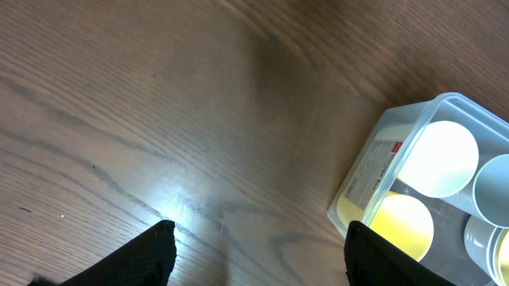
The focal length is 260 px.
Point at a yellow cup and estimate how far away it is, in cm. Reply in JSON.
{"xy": [402, 223], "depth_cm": 25.5}
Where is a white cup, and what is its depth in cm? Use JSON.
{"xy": [481, 199], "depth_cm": 26.4}
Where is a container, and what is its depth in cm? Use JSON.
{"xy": [370, 179], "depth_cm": 27.0}
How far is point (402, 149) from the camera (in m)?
0.24
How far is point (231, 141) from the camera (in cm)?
31.2
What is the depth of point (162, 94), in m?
0.30
